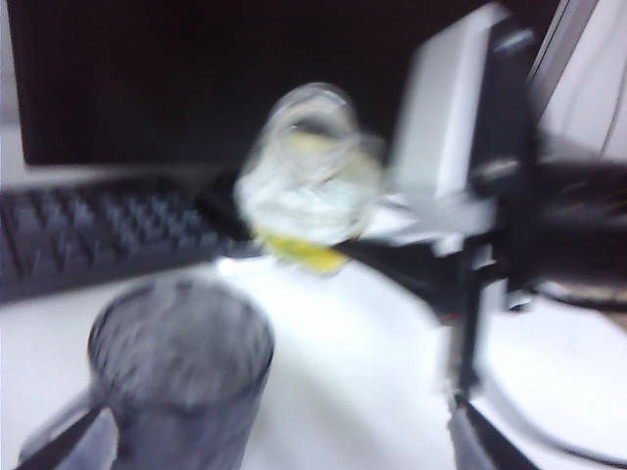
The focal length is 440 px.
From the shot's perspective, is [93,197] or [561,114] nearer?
[93,197]

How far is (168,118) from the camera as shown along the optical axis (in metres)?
0.34

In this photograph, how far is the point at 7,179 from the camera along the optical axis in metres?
0.37

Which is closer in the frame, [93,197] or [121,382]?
[121,382]

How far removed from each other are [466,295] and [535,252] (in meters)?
0.03

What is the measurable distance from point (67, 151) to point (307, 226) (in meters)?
0.21

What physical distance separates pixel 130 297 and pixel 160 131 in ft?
0.58

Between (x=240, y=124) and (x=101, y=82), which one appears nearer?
(x=101, y=82)

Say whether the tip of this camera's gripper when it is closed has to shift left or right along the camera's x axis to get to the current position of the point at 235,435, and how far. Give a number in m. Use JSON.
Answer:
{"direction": "left", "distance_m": 0.027}

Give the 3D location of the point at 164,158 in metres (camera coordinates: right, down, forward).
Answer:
(-0.125, -0.062, 0.354)

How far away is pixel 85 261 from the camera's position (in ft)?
1.05

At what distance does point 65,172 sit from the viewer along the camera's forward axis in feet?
1.31

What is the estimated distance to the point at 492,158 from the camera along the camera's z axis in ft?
0.43

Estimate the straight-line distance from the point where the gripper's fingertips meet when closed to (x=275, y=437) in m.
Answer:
0.19

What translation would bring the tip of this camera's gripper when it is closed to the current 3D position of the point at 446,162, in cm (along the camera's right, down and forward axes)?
(4.5, -5.9, 3.3)

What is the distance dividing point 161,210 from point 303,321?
160 millimetres

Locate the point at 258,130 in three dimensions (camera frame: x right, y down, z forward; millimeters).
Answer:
(-55, -91, 384)

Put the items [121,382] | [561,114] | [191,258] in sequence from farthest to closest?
[561,114], [191,258], [121,382]

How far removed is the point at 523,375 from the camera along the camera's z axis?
14.57 inches

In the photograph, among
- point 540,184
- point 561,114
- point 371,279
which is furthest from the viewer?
point 561,114

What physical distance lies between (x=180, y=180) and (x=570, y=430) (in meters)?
0.40

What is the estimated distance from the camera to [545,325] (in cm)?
44.2

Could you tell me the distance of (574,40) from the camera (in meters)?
0.69

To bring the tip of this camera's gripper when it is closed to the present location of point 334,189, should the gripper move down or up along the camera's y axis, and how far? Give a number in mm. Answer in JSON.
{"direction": "up", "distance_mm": 58}

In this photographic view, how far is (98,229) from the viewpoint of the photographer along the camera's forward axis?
0.35 meters

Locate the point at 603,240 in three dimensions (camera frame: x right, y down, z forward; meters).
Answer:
(0.110, 0.002, 0.175)

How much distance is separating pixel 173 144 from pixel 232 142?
0.05 m
